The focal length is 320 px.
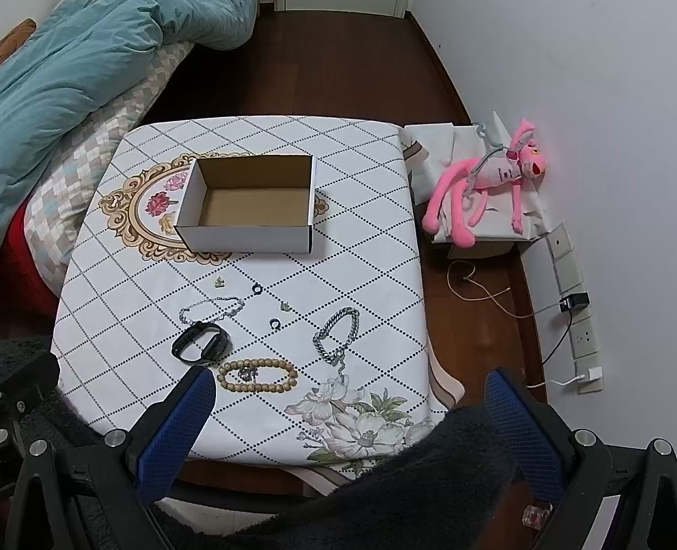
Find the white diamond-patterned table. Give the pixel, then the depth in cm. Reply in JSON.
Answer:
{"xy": [367, 261], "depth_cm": 44.8}

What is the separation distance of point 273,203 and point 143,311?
0.248 meters

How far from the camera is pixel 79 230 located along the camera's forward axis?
46.2cm

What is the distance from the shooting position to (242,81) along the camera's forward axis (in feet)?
4.187

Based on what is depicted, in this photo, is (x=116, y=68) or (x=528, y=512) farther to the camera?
(x=528, y=512)

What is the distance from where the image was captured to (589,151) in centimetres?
55.4

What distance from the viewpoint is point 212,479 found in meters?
0.653

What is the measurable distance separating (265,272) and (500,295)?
0.790m

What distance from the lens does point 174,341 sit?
1.245 feet

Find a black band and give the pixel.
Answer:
(200, 342)

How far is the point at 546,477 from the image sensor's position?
0.059m

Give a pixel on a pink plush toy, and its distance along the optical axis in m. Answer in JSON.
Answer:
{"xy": [487, 182], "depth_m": 0.818}

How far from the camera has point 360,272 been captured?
0.440 m

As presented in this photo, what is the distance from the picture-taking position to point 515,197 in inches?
31.56

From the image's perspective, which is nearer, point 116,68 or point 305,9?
point 116,68

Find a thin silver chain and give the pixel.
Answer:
(211,309)

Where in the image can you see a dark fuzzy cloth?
(379, 511)

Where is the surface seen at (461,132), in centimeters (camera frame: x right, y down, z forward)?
(38.9, -45.4, 90.1)

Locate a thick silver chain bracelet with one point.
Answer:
(337,333)

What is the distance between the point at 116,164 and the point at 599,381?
3.737 ft

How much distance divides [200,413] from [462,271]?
960mm

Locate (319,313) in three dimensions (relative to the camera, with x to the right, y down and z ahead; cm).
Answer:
(-2.5, 5.0, 41.2)

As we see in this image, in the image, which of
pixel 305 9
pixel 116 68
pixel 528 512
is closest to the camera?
pixel 116 68
